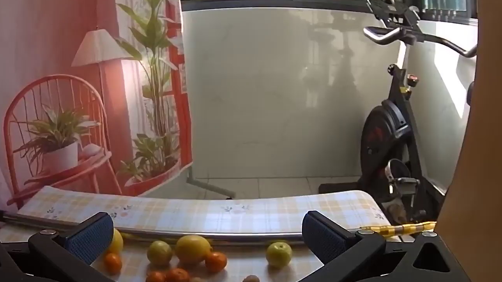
Input: how wide would u say the green apple is
I need it in cm.
Output: 5
Input: Determine whether the desk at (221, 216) or the long metal rod is closer to the camera.
Output: long metal rod
